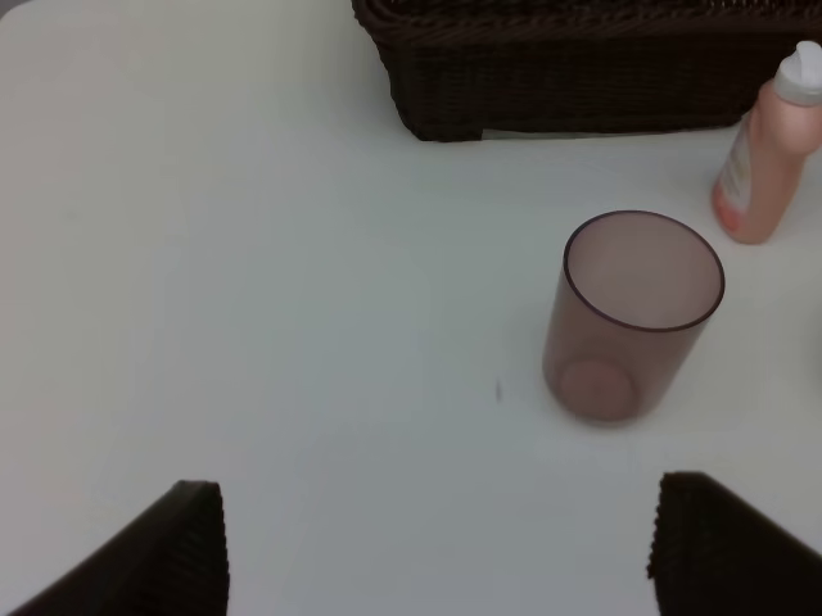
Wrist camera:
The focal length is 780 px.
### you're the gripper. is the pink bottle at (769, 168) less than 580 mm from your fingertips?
Yes.

